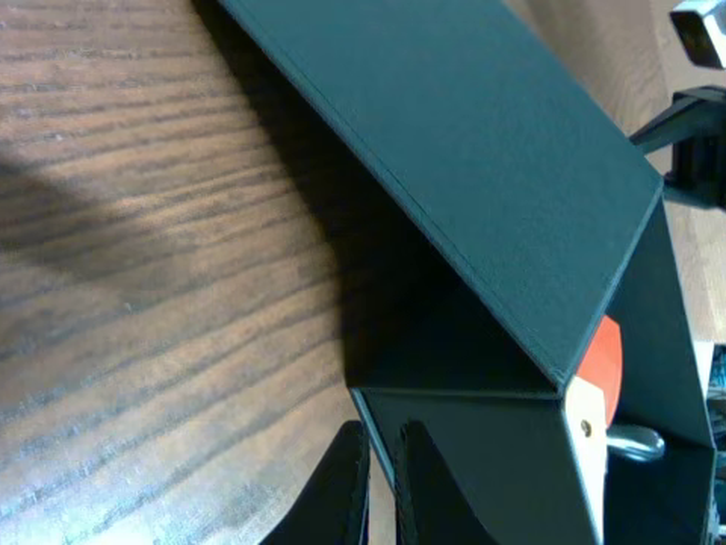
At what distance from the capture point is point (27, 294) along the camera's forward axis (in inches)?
4.62

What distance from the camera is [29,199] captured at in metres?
0.12

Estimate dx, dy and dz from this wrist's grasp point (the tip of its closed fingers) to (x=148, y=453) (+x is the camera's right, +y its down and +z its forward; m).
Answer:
(-0.060, 0.014, 0.037)

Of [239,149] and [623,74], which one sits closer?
[239,149]

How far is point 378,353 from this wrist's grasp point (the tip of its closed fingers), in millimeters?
106

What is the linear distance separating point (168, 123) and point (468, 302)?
13.2 cm

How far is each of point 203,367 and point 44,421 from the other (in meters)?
0.04

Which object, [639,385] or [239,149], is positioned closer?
[239,149]

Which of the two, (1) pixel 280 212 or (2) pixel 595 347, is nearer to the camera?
(1) pixel 280 212

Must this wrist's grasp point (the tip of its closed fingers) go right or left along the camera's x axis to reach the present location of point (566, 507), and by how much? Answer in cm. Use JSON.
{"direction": "right", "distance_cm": 5.8}

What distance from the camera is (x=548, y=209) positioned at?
0.579ft

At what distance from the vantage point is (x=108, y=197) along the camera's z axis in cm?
13.3

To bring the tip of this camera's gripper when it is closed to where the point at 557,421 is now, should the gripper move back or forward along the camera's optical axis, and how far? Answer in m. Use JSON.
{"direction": "forward", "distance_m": 0.039}

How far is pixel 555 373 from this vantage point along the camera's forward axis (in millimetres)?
131

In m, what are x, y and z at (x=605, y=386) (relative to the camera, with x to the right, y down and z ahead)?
(0.132, 0.062, 0.259)

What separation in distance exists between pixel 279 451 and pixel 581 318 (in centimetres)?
10.6

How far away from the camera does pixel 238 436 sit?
15.1cm

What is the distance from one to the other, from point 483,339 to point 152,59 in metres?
0.14

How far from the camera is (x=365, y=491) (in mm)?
75

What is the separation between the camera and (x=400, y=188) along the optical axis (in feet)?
0.46

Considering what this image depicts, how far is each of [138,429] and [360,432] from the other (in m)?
0.07

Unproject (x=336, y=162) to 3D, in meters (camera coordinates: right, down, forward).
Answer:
(-0.010, -0.044, 0.198)

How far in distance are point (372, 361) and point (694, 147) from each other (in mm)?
260

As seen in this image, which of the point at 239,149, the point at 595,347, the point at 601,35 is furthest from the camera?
the point at 601,35

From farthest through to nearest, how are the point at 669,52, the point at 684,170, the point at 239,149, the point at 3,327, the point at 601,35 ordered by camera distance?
the point at 669,52, the point at 601,35, the point at 684,170, the point at 239,149, the point at 3,327

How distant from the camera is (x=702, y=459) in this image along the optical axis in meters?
0.31

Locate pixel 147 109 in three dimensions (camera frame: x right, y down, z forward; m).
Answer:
(-0.062, -0.047, 0.144)
